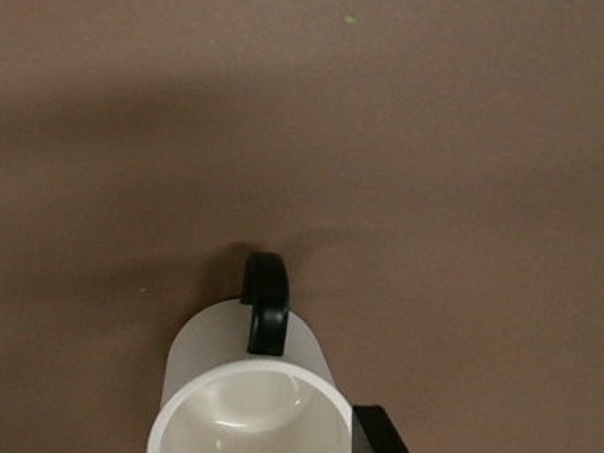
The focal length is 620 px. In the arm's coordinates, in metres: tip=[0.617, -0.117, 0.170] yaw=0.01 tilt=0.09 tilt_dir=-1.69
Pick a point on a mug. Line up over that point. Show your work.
Mug: at (249, 447)
Going straight down, the gripper lands at: (192, 238)
Error right in the picture: about 0.032 m
Error up in the picture: about -0.124 m
Picture right, in the arm's axes = (cos(yaw), sin(yaw)) = (cos(0.01), sin(0.01)) = (1.000, 0.010)
Picture up, in the arm's axes = (-sin(yaw), cos(yaw)) = (-0.010, 1.000)
Move = error right * picture right + error up * picture up = 0.032 * (1.000, 0.010) + (-0.124) * (-0.010, 1.000) = (0.033, -0.124) m
Target = tip + move = (0.617, -0.117) + (0.033, -0.124) = (0.650, -0.241) m
Length of the move = sqrt(0.033^2 + (-0.124)^2) = 0.128 m
Lined up before moving (within 0.02 m)? 0.128 >= 0.02, so no
